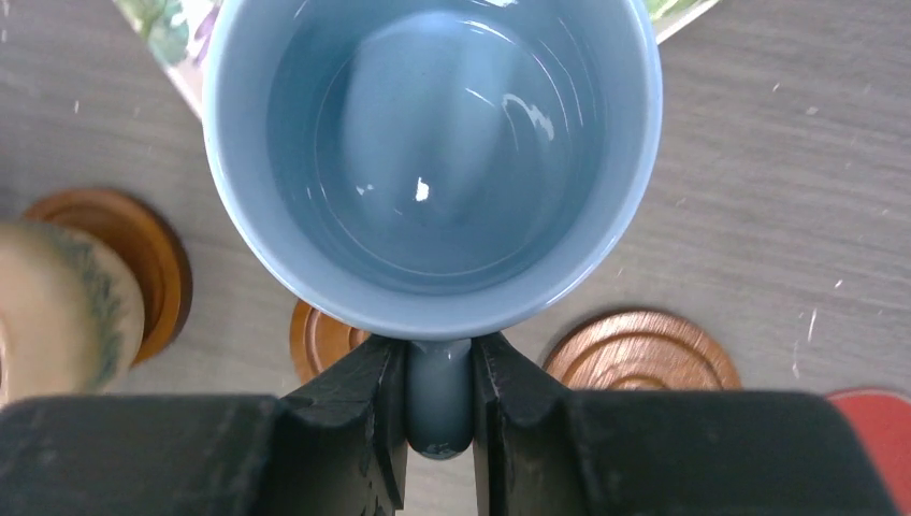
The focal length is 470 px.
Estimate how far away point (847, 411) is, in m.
0.25
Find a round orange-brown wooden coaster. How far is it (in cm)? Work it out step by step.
Pixel: (92, 210)
Opposite edges: (72, 189), (179, 332)
Apparent span = √((179 - 72)² + (332 - 189)²) = 179 px
True span ≈ 10.0 cm
Depth = focal length × true span / apparent span = 470 × 10.0 / 179 = 26.3 cm
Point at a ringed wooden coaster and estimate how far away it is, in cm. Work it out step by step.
Pixel: (640, 349)
Opposite edges: (553, 350), (723, 350)
Apparent span = 723 - 553 = 170 px
True span ≈ 8.8 cm
Depth = focal length × true span / apparent span = 470 × 8.8 / 170 = 24.3 cm
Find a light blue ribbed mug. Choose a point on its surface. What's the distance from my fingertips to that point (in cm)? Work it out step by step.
Where the fingertips would meet: pixel (440, 320), depth ≈ 14.9 cm
Light blue ribbed mug: pixel (434, 128), depth ≈ 13.1 cm
Forward = object depth - fingertip depth = 13.1 - 14.9 = -1.8 cm
Right of the fingertips ≈ -0.1 cm
Down from the fingertips ≈ -5.6 cm
Total distance = √(forward² + right² + down²) = √((-1.8)² + (-0.1)² + (-5.6)²) = 5.9 cm
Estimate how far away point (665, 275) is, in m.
0.25
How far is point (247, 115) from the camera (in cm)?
9.7
